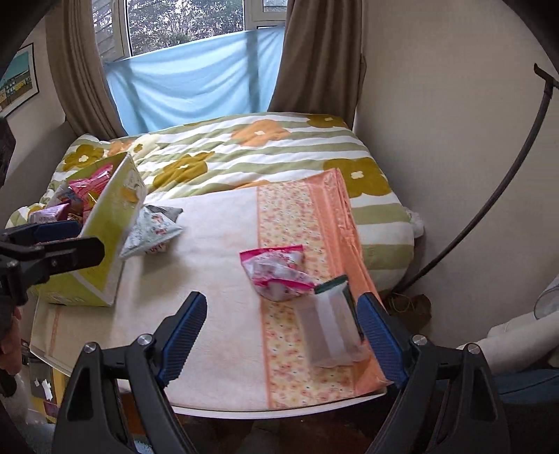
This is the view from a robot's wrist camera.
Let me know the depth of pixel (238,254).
0.342 m
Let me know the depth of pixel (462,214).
0.506 m
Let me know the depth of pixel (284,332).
0.263 m
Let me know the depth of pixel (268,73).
1.147 m
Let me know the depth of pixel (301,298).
0.270 m
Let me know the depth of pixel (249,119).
1.058 m
